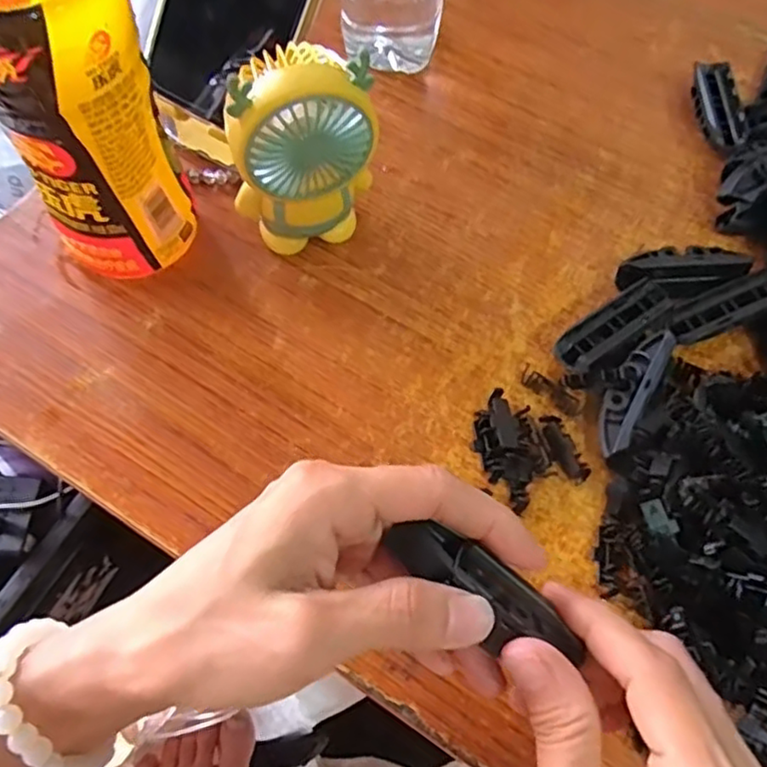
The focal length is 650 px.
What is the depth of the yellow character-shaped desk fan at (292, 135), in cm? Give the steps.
Edges: (292, 42), (292, 255)
Real size ≈ 10.4 cm
Size in the image = 255 - 42 = 213 px
Depth = focal length × real size / size in the image = 650 × 10.4 / 213 = 31.7 cm
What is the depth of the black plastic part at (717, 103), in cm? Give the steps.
Edges: (700, 62), (730, 152)
Real size ≈ 6.0 cm
Size in the image = √((730 - 700)² + (152 - 62)²) = 95 px
Depth = focal length × real size / size in the image = 650 × 6.0 / 95 = 41.1 cm
